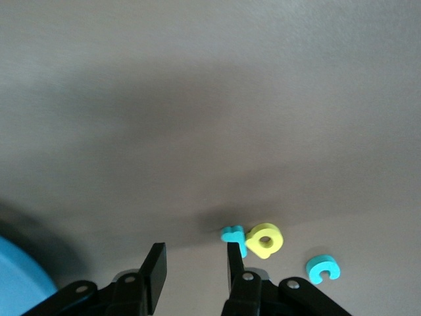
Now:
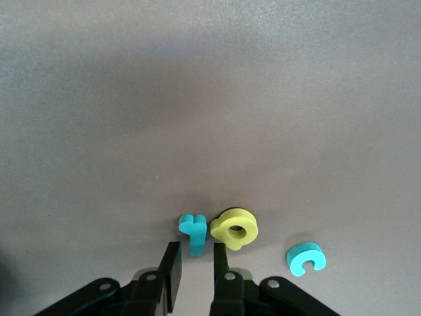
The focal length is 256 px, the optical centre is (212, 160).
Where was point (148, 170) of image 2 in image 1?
[199, 192]
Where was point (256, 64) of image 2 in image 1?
[284, 116]
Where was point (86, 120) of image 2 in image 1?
[157, 155]
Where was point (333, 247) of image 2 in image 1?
[346, 259]
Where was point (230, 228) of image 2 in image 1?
[261, 239]
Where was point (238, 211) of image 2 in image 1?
[267, 225]
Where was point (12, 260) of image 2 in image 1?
[90, 257]
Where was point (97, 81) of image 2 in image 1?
[168, 127]
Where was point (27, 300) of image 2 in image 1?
hidden
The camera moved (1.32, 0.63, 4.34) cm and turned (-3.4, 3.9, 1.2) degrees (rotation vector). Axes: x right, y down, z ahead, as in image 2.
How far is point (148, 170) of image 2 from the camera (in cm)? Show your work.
Match in image 1: (199, 192)
Lens distortion: small
With the camera's turn undone = (199, 192) rotated by (3.4, -3.9, -1.2) degrees = (182, 177)
Shift in x = 182 - 148 = 34 px
Pixels from centre = 182 - 212 = -30 px
Depth = (focal length · move right - pixels from centre · move ahead) / shift = (256 · 1.32 - (-30) · 4.34) / 34 = (337.92 - (-130.2)) / 34 = 468.12 / 34 = 13.8 cm
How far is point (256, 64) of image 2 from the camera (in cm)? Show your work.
Match in image 1: (284, 116)
Lens distortion: small
With the camera's turn undone = (284, 116) rotated by (3.4, -3.9, -1.2) degrees = (265, 100)
Shift in y = 100 - 64 = 36 px
Pixels from centre = 100 - 160 = -60 px
Depth = (focal length · move down - pixels from centre · move ahead) / shift = (256 · 0.63 - (-60) · 4.34) / 36 = (161.28 - (-260.4)) / 36 = 421.68 / 36 = 11.7 cm
